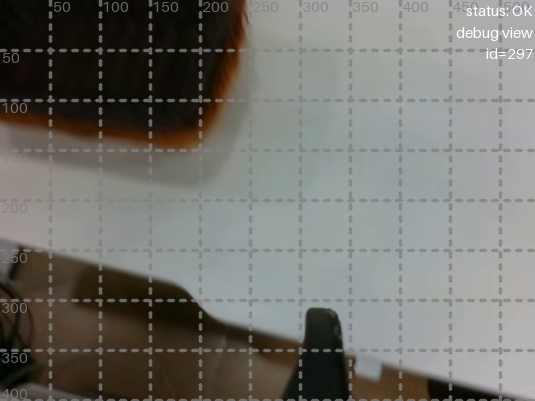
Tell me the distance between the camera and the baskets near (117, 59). approximately 554 mm
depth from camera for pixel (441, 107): approximately 534 mm
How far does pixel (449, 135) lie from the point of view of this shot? approximately 525 mm
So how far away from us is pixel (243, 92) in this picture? approximately 547 mm
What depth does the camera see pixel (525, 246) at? approximately 491 mm
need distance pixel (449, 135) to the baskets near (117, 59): approximately 359 mm
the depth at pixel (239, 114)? approximately 540 mm
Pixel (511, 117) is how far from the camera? approximately 528 mm
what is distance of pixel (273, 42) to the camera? approximately 562 mm
